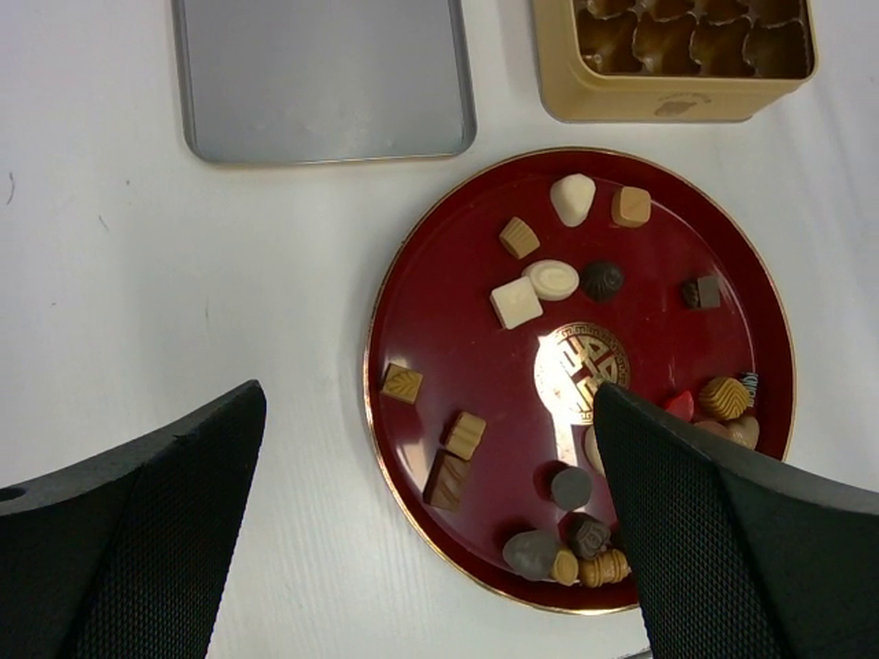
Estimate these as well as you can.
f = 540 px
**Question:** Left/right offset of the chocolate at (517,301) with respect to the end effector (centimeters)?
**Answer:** Should be 5.3 centimeters right.

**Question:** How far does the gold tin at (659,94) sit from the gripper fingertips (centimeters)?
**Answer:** The fingertips are 30.9 centimeters from the gold tin at (659,94).

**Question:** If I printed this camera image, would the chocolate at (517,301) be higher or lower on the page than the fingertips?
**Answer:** In the camera image, the chocolate at (517,301) appears higher than the fingertips.

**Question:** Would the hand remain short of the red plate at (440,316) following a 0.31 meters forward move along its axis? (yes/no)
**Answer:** no

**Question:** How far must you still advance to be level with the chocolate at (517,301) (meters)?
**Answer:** The chocolate at (517,301) is 0.154 meters ahead.

